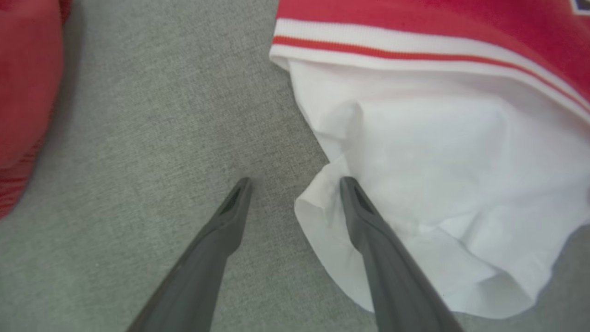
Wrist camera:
From where the picture was taken, the surface at <269, 16> is about 3.9 in away.
The distance from the surface at <91, 129> to the surface at <323, 61> is 4.4 in.
From the viewpoint of this photo, the surface at <91, 129> is 4.1 in away.
The camera is separated from the surface at <323, 61> by 3.3 in.
The picture puts the surface at <272, 88> at a depth of 3.9 in.
